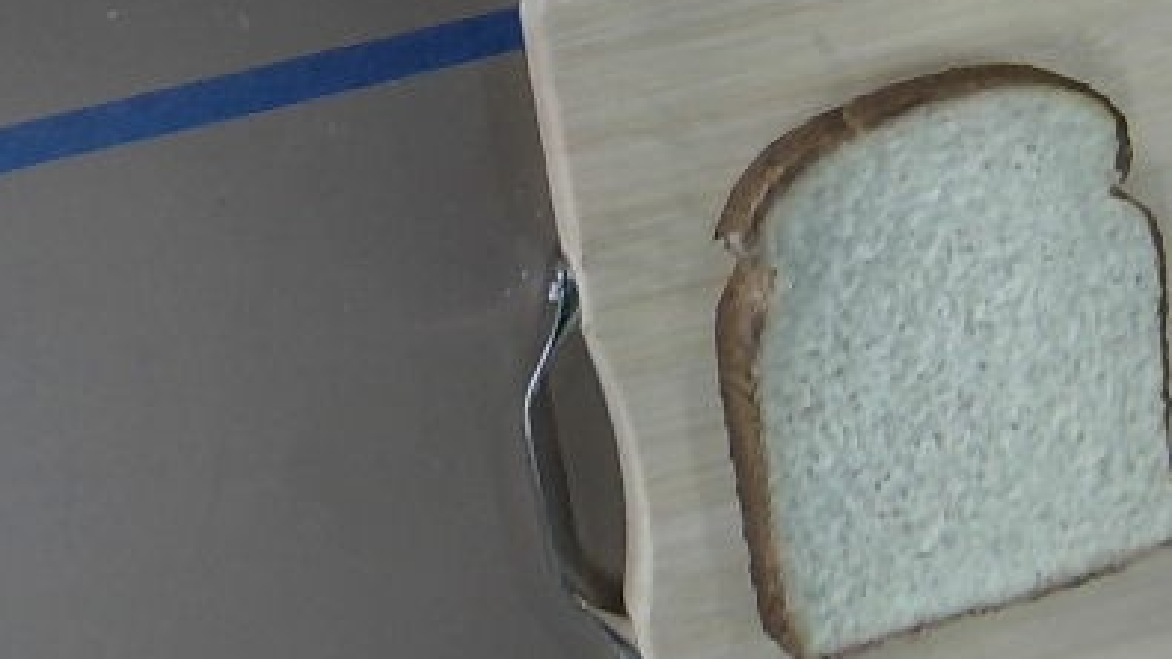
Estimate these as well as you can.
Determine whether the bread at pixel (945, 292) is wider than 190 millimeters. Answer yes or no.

no

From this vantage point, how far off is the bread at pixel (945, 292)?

31.6 centimeters

